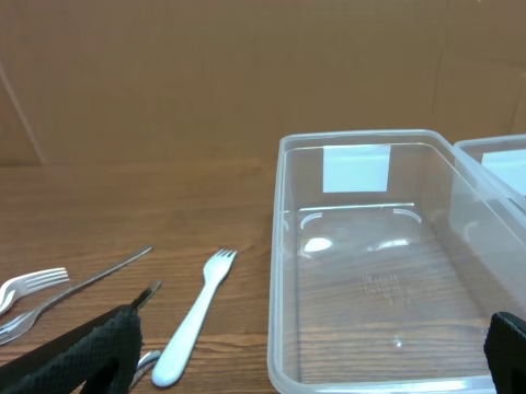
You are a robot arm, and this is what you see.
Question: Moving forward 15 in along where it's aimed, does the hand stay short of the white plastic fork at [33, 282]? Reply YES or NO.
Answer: NO

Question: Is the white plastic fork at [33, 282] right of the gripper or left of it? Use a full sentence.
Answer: Relative to my fingers, the white plastic fork at [33, 282] is on my left.

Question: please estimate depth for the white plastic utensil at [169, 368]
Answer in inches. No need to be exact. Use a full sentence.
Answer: The white plastic utensil at [169, 368] sits 10 in from the camera.

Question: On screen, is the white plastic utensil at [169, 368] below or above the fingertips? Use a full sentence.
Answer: The white plastic utensil at [169, 368] appears below the fingertips in the shot.

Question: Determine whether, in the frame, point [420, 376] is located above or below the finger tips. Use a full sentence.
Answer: Point [420, 376] appears below the finger tips in the frame.

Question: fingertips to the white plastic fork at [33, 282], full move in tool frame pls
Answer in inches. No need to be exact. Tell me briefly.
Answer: Move 11 in left, 6 in down and 8 in forward.

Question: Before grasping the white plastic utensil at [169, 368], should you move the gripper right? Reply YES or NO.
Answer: NO

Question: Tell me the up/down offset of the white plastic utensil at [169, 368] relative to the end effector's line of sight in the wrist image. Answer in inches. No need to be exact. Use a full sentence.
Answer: Relative to where the jaws point in the wrist view, the white plastic utensil at [169, 368] is 6 in down.

